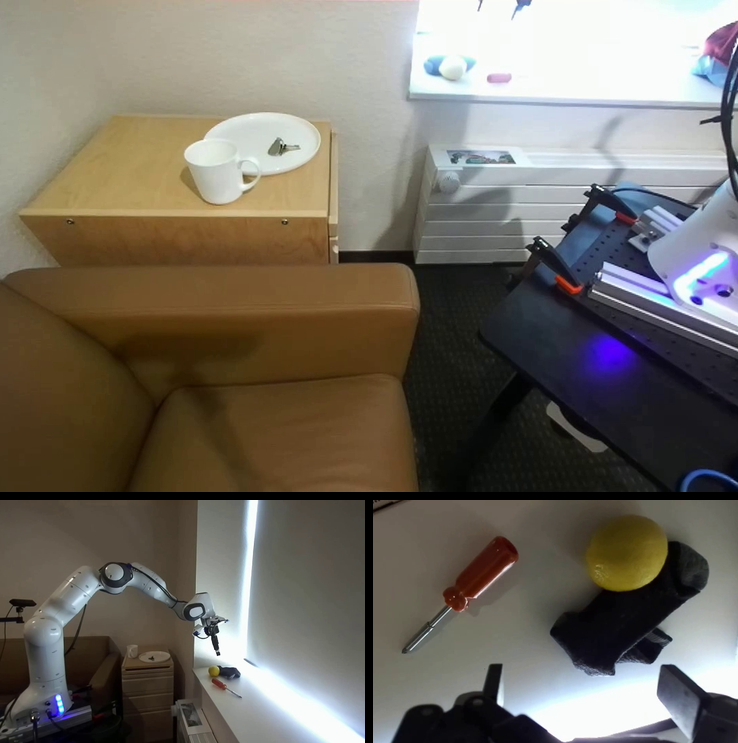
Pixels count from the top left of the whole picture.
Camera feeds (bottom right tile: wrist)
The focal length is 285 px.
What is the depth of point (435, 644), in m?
0.346
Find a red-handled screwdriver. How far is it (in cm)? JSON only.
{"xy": [485, 570], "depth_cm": 26.5}
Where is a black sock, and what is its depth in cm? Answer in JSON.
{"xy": [615, 620], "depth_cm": 30.7}
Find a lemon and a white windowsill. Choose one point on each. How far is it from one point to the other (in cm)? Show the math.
Lemon: at (627, 553), depth ≈ 24.1 cm
White windowsill: at (377, 597), depth ≈ 30.0 cm
Gap in the image plane ≈ 24.4 cm
Depth gap = 30.0 − 24.1 = 5.9 cm
Total distance = √(gap in the image plane² + depth gap²) = √(24.4² + 5.9²) = 25.1 cm
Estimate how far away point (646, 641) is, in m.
0.358
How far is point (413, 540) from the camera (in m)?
0.268
